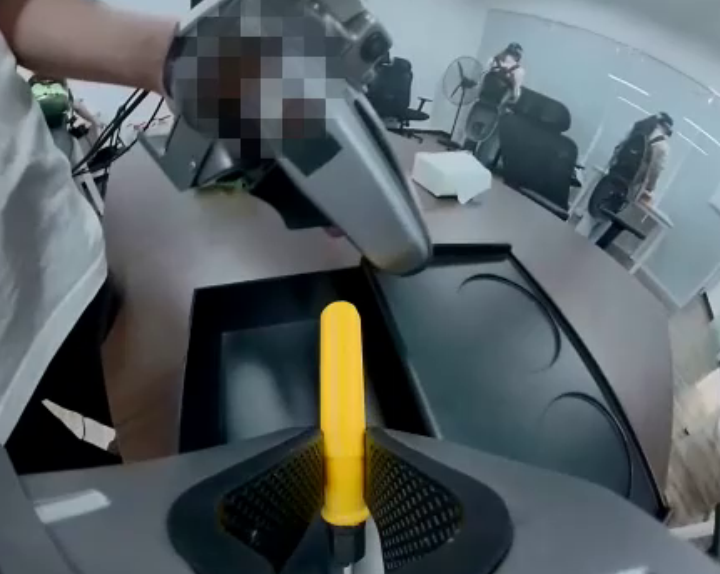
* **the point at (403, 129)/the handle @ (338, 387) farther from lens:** the point at (403, 129)
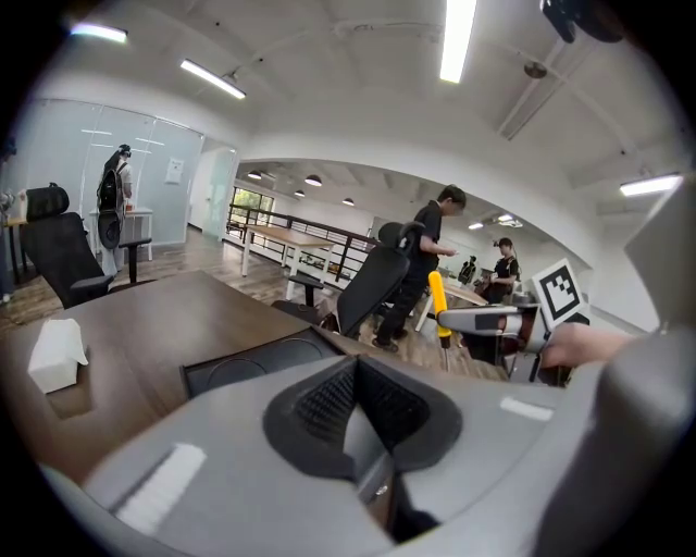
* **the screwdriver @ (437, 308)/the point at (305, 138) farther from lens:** the point at (305, 138)
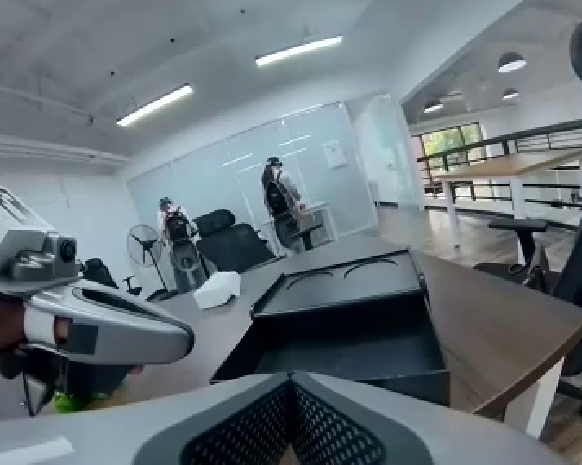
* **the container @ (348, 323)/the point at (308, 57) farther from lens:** the point at (308, 57)
